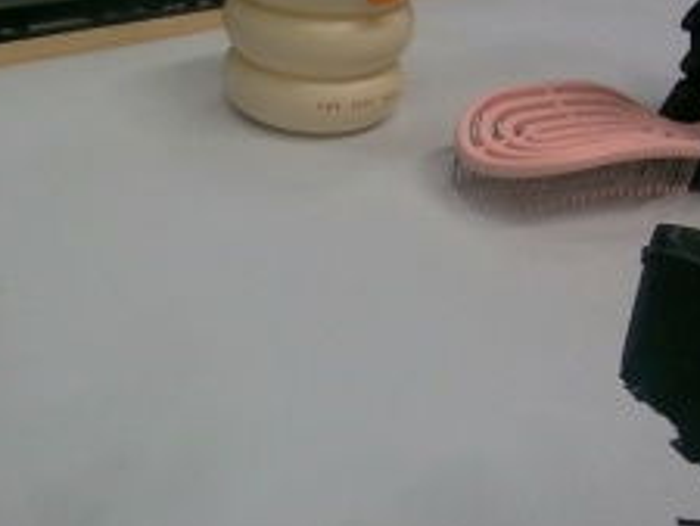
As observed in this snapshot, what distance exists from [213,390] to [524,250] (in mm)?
152

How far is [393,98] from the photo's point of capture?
0.37m

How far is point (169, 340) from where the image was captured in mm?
231

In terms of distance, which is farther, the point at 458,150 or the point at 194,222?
the point at 458,150

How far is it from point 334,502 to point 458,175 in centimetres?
19.6

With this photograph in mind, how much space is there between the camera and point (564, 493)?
8.25 inches

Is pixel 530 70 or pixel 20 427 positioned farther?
pixel 530 70

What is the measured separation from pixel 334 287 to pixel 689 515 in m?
0.13

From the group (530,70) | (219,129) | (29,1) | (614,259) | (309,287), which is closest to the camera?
(309,287)

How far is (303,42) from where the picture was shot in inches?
12.83

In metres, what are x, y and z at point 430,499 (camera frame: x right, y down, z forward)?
(0.021, 0.066, 0.200)

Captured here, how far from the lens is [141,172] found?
0.31m

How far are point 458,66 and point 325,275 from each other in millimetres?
249

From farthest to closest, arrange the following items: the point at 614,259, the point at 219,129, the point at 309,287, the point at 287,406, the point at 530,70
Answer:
the point at 530,70, the point at 219,129, the point at 614,259, the point at 309,287, the point at 287,406

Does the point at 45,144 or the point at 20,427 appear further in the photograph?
the point at 45,144

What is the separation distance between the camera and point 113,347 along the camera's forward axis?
0.739ft

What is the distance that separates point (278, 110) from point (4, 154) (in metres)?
0.14

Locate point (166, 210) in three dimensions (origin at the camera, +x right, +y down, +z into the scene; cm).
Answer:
(-8.2, -2.4, 29.3)

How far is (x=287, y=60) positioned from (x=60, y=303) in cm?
16.8

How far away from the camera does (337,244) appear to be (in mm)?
289

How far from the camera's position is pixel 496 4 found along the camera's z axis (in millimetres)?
586

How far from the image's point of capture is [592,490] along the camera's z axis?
0.21m

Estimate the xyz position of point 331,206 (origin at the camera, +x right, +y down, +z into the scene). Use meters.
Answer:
(-0.010, -0.026, 0.311)
